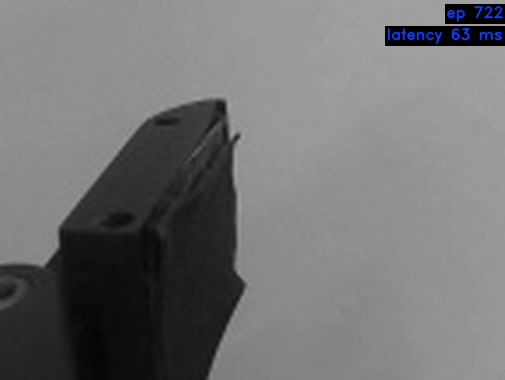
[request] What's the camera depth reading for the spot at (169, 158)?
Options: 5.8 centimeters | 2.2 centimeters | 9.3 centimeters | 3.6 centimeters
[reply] 9.3 centimeters
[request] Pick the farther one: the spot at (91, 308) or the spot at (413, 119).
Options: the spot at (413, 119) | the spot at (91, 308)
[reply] the spot at (413, 119)
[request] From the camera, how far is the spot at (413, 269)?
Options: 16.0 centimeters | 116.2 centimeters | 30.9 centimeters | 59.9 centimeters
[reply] 16.0 centimeters
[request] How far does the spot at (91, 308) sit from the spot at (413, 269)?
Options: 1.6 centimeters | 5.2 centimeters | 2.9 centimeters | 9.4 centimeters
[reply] 9.4 centimeters
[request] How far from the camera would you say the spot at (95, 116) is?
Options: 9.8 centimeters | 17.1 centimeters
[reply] 17.1 centimeters
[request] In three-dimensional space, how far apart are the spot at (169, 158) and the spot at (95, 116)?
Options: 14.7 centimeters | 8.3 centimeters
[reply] 8.3 centimeters
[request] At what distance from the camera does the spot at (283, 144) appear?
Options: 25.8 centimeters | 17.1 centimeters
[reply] 17.1 centimeters
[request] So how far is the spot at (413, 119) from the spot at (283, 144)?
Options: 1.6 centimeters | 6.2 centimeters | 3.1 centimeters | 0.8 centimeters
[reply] 3.1 centimeters
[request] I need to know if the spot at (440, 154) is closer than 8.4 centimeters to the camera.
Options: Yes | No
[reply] No
